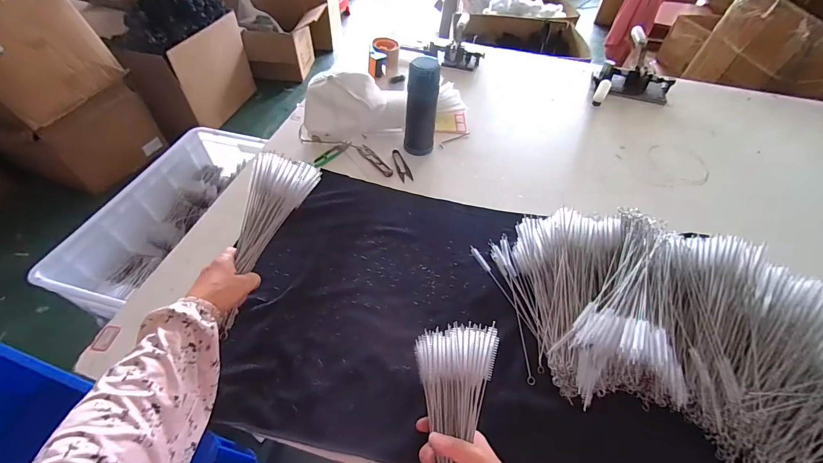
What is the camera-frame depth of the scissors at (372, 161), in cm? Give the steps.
Edges: (358, 146), (392, 175)
Actual size parallel to the image plane ~ 10.1 cm
Size in the image = sqrt((392 - 358)**2 + (175 - 146)**2) = 45 px
Focal length ~ 350 px
Distance = focal length * actual size / size in the image = 350 * 10.1 / 45 = 78.6 cm
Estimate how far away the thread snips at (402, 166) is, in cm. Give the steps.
Edges: (394, 149), (413, 181)
Actual size parallel to the image plane ~ 8.1 cm
Size in the image = sqrt((413 - 394)**2 + (181 - 149)**2) = 37 px
Distance = focal length * actual size / size in the image = 350 * 8.1 / 37 = 76.6 cm
